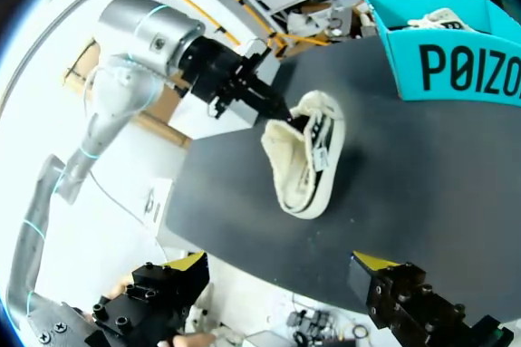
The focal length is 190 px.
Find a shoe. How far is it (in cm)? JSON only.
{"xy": [314, 159], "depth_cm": 29.0}
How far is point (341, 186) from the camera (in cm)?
31.7
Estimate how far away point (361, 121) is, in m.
0.331
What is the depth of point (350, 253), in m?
0.270
